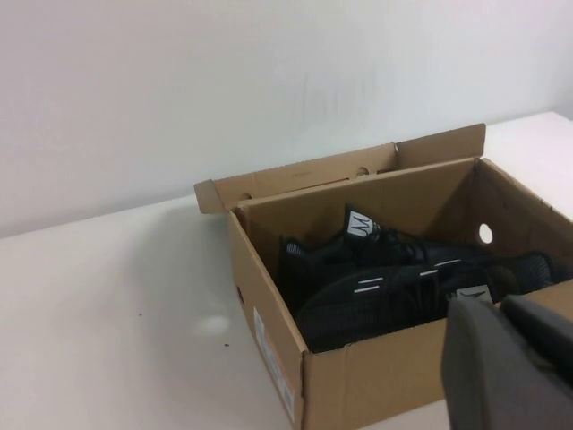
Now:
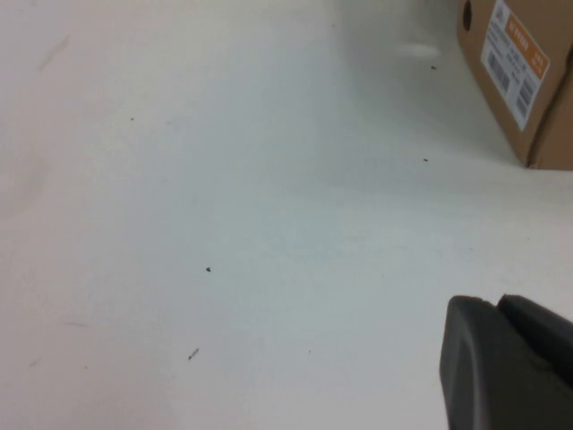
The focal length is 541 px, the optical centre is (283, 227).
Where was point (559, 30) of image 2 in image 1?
[291, 372]
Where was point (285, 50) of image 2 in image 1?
[105, 369]
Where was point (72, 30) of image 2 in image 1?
out of view
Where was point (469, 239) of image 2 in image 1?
out of view
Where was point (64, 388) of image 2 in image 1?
out of view
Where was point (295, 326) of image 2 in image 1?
out of view
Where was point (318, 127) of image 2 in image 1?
out of view
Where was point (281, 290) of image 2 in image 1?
out of view
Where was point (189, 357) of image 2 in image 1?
out of view
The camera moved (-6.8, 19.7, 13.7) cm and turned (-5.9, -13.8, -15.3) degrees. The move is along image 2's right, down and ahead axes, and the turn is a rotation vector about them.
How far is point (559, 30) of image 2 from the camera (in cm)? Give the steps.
Same point in image 1: (291, 372)
Lens distortion: small
Without the rotation = (291, 372) rotated by (5.9, 13.8, 15.3) degrees = (389, 331)
Shift in y = 331 - 30 = 301 px
Pixels from centre = 331 - 227 = 104 px
Depth = (focal length * move down - pixels from centre * move ahead) / shift = (541 * 19.7 - 104 * 13.7) / 301 = (10657.7 - 1424.8) / 301 = 9232.9 / 301 = 30.7 cm
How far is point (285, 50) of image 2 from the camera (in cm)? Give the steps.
Same point in image 1: (105, 369)
Lens distortion: small
Without the rotation = (105, 369) rotated by (5.9, 13.8, 15.3) degrees = (220, 274)
Shift in y = 274 - 50 = 224 px
Pixels from centre = 274 - 227 = 47 px
Depth = (focal length * move down - pixels from centre * move ahead) / shift = (541 * 19.7 - 47 * 13.7) / 224 = (10657.7 - 643.9) / 224 = 10013.8 / 224 = 44.7 cm
